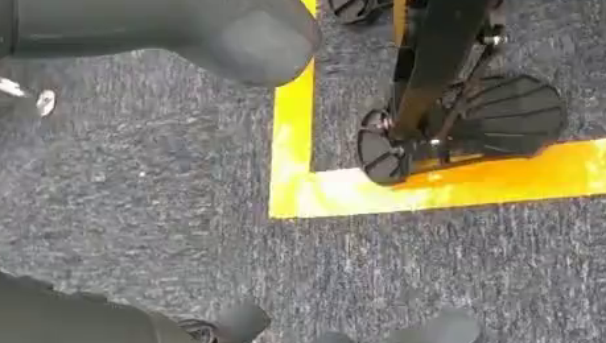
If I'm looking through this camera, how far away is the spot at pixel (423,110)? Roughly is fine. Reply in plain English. 23 in.
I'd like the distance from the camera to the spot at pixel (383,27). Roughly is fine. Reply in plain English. Roughly 31 in from the viewpoint.
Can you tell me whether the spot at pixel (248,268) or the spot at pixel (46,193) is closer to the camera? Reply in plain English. I'd say the spot at pixel (248,268).
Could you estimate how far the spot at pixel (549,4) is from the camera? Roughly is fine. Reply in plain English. Somewhere near 27 in.
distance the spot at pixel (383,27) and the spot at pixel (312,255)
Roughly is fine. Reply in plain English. Just about 13 in.
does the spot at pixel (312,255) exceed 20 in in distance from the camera Yes
